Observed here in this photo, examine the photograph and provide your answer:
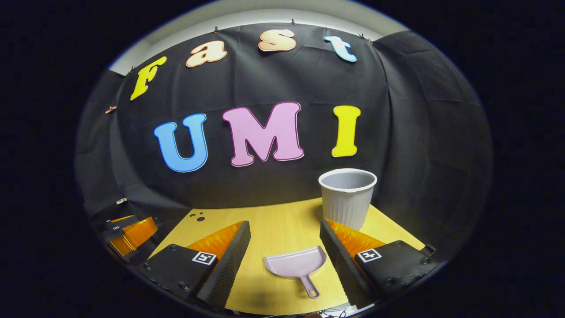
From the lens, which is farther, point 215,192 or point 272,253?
point 215,192

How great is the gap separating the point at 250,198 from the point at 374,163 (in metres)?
0.787

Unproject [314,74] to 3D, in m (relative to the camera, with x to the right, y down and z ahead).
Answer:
(0.148, -0.481, 0.545)

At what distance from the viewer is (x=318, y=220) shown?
604 mm

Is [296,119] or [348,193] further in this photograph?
[296,119]

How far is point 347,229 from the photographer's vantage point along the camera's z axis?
4.30 inches

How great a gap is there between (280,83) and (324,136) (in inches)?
14.05

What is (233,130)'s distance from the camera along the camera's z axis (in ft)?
1.955

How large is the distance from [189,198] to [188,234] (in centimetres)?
27.9

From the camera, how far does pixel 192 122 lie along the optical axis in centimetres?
55.0

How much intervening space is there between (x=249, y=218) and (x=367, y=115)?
90.5cm

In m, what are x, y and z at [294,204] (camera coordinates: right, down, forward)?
(0.065, 0.272, 0.776)

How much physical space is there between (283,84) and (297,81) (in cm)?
7.1

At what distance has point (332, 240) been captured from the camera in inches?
3.83

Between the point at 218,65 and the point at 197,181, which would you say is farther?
the point at 197,181

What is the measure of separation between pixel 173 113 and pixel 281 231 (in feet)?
2.741

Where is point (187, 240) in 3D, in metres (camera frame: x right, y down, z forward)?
(-0.424, 0.390, 0.426)

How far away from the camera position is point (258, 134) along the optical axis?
2.033 ft

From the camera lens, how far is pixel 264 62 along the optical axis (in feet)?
1.635

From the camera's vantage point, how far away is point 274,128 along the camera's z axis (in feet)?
2.031

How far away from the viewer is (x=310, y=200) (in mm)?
795
